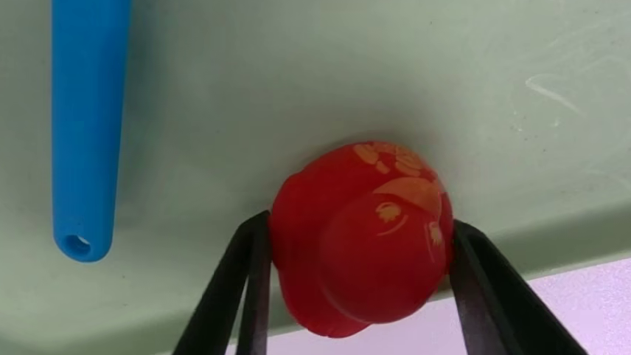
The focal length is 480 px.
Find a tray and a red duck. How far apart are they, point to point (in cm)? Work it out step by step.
Tray: pixel (511, 90), depth: about 11.0 cm
Red duck: pixel (364, 238), depth: about 11.5 cm
Difference across the image: about 4.8 cm
Depth difference = 11.5 - 11.0 = 0.5 cm
Total distance = sqrt(difference across the image^2 + depth difference^2) = sqrt(4.8^2 + 0.5^2) = 4.8 cm
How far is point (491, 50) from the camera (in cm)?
10.5
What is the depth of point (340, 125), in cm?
11.7
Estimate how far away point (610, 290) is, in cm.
14.4
